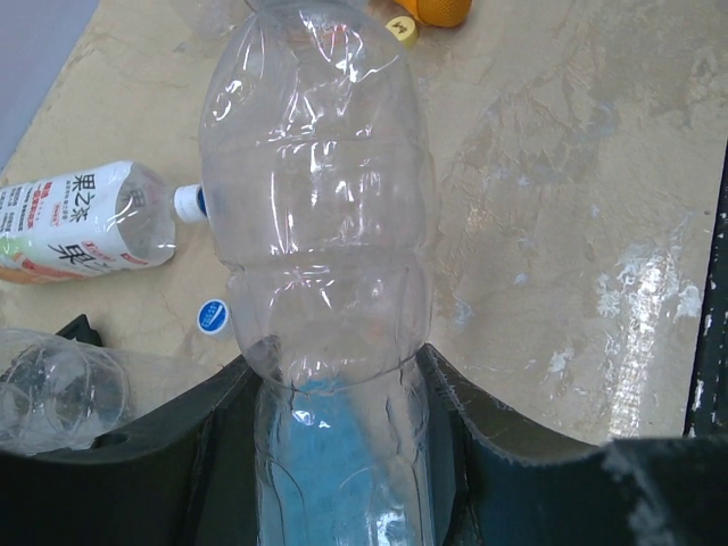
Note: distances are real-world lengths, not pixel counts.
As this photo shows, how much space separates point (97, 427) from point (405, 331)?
221 millimetres

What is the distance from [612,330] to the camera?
0.278 meters

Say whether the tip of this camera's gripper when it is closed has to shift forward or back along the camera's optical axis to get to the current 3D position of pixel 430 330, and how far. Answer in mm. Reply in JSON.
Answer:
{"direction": "forward", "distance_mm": 163}

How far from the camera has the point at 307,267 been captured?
0.286ft

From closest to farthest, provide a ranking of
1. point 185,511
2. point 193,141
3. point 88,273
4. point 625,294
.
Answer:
point 185,511, point 625,294, point 88,273, point 193,141

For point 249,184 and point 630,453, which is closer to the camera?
point 630,453

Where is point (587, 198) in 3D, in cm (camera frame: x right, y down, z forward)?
(15.2, -5.5, 30.9)

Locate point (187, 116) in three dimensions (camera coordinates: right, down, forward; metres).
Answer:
(-0.190, -0.165, 0.454)

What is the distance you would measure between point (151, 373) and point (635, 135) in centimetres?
41.3

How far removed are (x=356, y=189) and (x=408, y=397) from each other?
0.046m

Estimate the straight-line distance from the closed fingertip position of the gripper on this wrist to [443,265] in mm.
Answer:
188

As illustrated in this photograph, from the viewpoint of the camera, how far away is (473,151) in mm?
347

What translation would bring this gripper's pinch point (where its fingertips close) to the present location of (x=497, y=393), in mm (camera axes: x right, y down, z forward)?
(90, 51, 137)

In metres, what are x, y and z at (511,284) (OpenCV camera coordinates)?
(0.096, 0.006, 0.305)

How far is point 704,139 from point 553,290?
0.148 meters

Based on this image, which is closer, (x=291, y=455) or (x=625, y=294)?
(x=291, y=455)

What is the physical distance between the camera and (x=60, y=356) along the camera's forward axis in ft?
0.751

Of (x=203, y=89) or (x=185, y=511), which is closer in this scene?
(x=185, y=511)

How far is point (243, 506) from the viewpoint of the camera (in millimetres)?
102

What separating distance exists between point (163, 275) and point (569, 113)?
1.193 ft

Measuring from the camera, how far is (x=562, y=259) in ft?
0.986

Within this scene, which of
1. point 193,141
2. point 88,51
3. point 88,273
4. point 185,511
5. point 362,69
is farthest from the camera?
point 88,51

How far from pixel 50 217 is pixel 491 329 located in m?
0.351

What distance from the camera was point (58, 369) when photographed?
0.732 ft

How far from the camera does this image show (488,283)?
31.0cm

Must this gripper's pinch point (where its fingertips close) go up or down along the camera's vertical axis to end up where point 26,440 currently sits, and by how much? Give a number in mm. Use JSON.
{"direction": "down", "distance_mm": 53}

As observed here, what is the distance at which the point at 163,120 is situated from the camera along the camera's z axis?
0.463 meters
